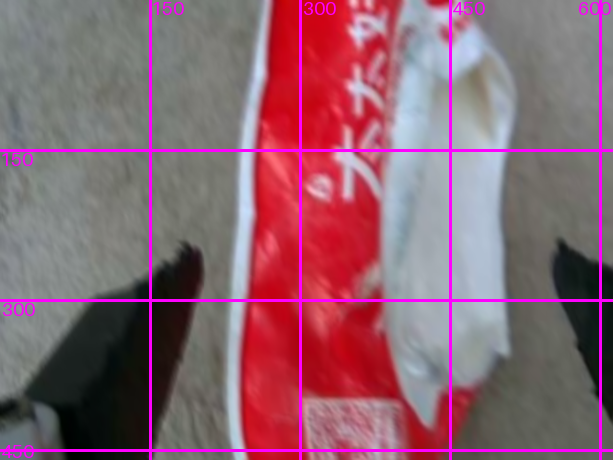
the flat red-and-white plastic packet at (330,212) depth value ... 166 mm.
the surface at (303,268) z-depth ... 164 mm.
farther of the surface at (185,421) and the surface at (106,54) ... The surface at (106,54).
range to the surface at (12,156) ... 231 mm.
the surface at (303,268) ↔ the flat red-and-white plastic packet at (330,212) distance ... 18 mm.
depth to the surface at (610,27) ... 173 mm.
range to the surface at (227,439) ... 186 mm.
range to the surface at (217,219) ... 201 mm.
